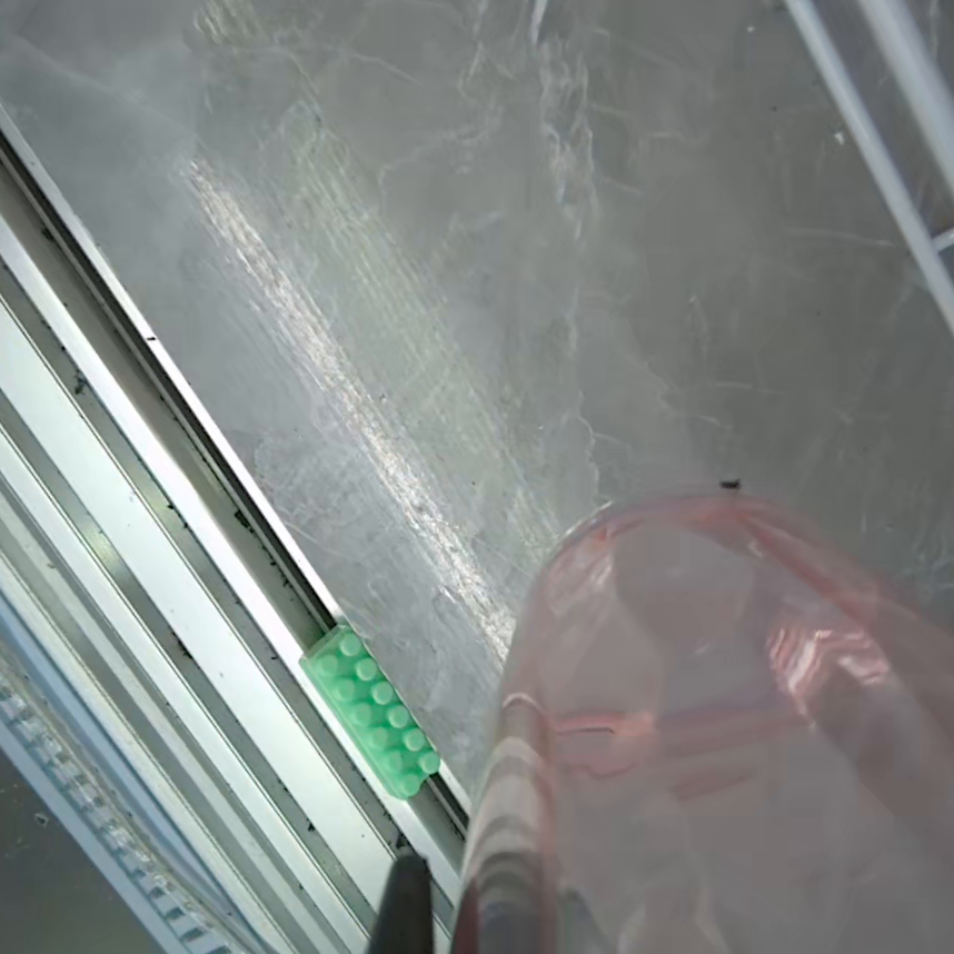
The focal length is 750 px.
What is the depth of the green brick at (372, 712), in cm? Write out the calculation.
Real size ≈ 6.0 cm
Endpoints: (321, 639), (422, 784)
Size in pixels = √((422 − 321)² + (784 − 639)²) = 177 px
Distance = focal length × real size ÷ size in pixels = 750 × 6.0 ÷ 177 = 25.4 cm
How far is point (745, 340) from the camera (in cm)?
21.8
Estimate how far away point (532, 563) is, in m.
0.244
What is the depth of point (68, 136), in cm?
23.3
